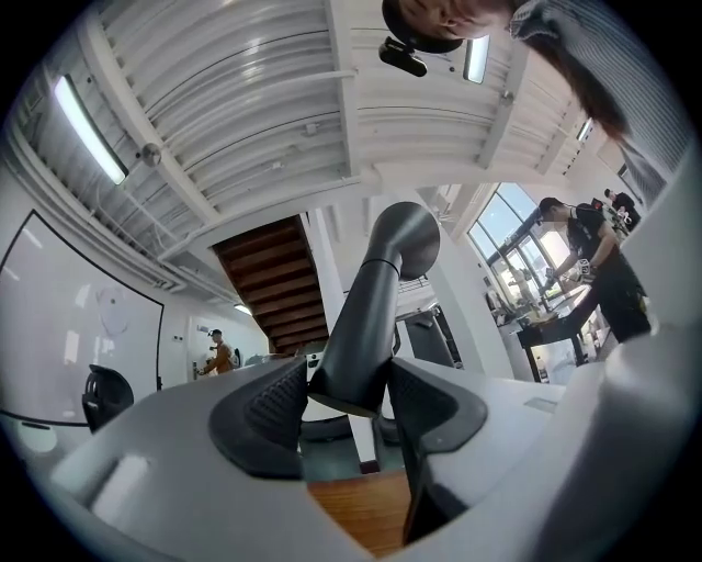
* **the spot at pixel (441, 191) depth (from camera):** 18 feet
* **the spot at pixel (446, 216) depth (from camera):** 22 feet
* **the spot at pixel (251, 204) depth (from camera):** 5 feet
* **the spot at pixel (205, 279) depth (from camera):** 7 feet
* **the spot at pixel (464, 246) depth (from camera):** 24 feet
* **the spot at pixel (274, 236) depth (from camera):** 7 feet
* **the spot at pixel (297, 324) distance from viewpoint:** 9 feet
